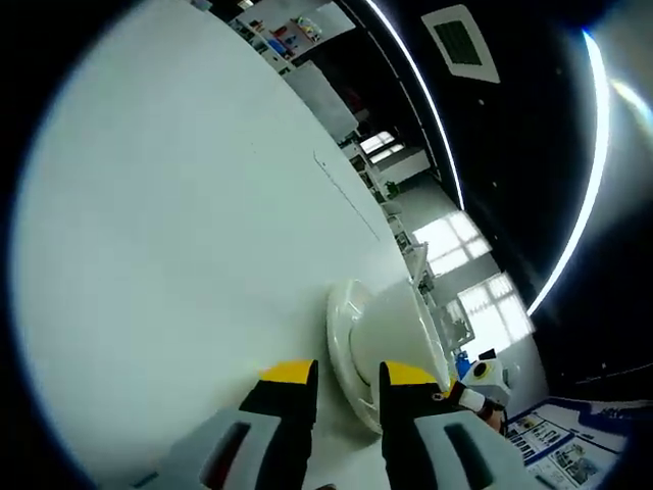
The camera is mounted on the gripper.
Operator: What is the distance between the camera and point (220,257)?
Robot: 4.0 inches
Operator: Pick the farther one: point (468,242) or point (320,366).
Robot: point (468,242)
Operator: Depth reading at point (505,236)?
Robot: 135.3 inches
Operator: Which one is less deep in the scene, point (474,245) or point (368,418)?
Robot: point (368,418)
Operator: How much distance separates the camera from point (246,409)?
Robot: 2.4 inches
